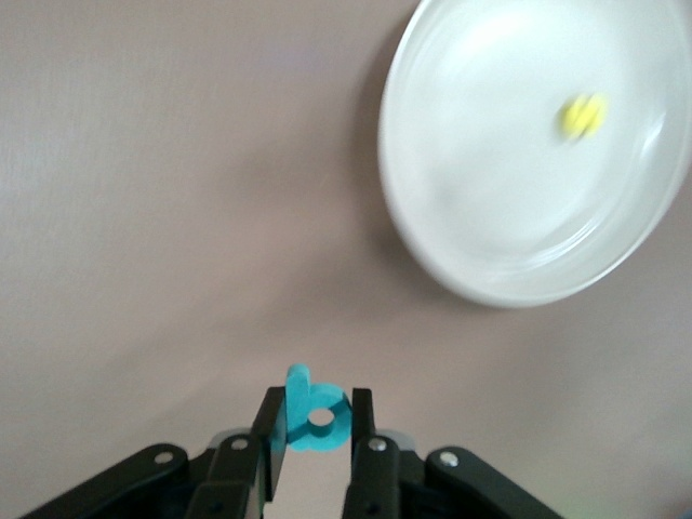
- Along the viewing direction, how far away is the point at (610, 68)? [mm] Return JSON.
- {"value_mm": 245}
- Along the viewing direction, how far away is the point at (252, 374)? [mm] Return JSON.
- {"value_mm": 248}
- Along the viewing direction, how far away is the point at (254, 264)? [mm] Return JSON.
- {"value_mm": 232}
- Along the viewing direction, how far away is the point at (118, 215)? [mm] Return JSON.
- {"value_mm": 209}
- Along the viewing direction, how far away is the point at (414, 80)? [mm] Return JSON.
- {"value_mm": 217}
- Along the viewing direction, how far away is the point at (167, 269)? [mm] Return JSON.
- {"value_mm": 221}
